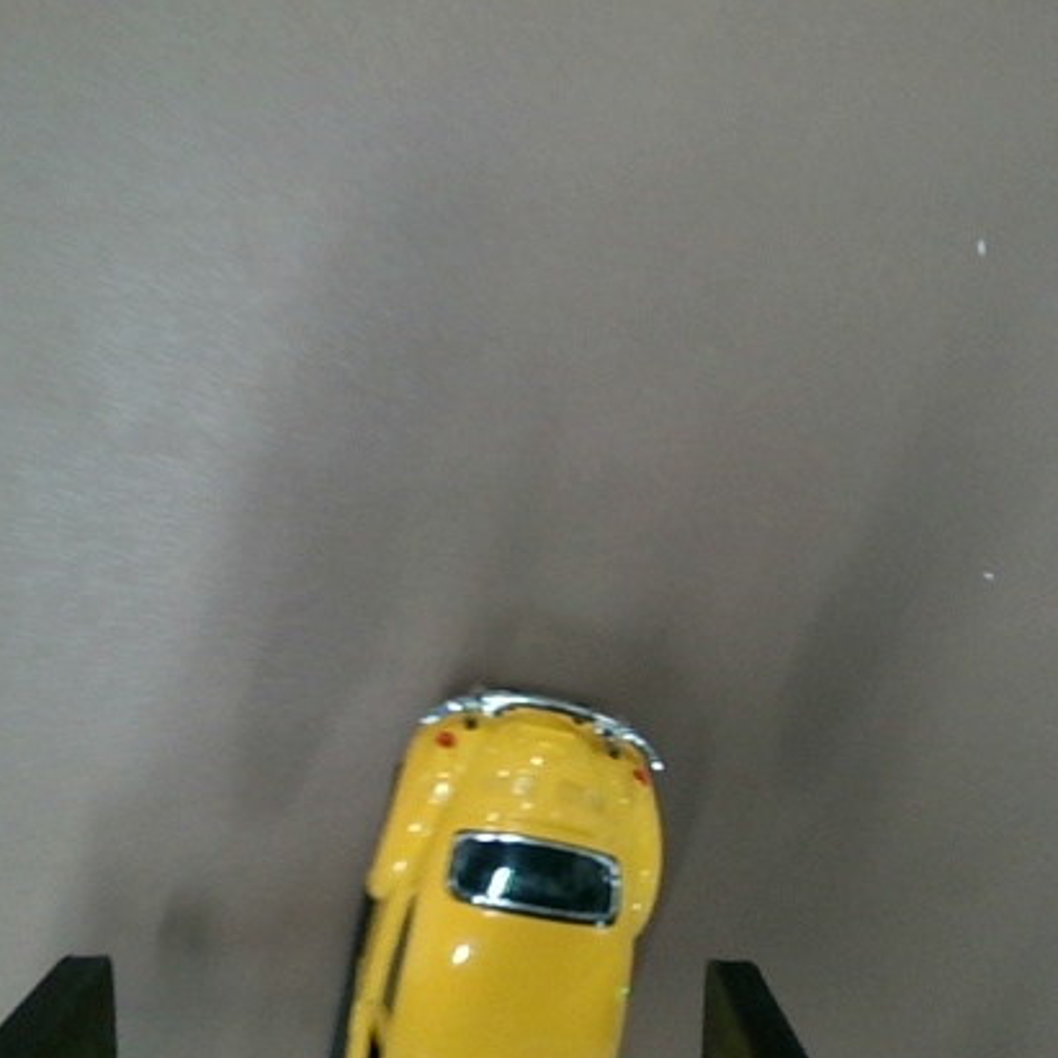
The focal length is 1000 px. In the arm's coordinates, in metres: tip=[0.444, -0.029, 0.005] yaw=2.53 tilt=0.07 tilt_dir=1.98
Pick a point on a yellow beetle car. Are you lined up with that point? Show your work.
Yellow beetle car: at (510, 884)
Going straight down, the gripper lands at: (413, 983)
Gap right in the picture ≈ 0.014 m
Gap up in the picture ≈ 0.026 m
Picture right, in the arm's axes = (cos(yaw), sin(yaw)) = (cos(2.53), sin(2.53)) = (-0.819, 0.574)
Picture up, in the arm's axes = (-sin(yaw), cos(yaw)) = (-0.574, -0.819)
Move = gap right × picture right + gap up × picture up = 0.014 × (-0.819, 0.574) + 0.026 × (-0.574, -0.819) = (-0.026, -0.013) m
Goal = tip + move = (0.444, -0.029) + (-0.026, -0.013) = (0.418, -0.042) m
Distance to move = √((-0.026)² + (-0.013)²) = 0.029 m
Lined up (within 0.02 m)? 0.029 ≥ 0.02, so no
